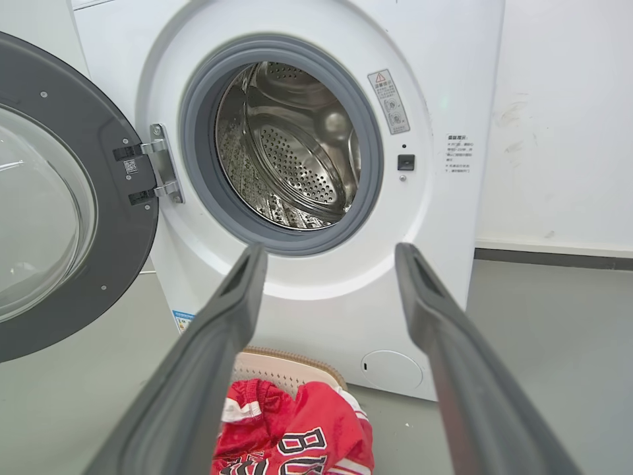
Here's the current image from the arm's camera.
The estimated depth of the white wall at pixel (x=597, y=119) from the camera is 80 centimeters.
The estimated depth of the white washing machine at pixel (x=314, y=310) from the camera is 59 centimeters.
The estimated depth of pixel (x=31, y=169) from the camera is 42 centimeters.
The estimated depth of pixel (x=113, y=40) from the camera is 48 centimeters.
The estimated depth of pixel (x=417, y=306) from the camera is 8 centimeters.
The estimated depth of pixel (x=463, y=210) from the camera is 42 centimeters.
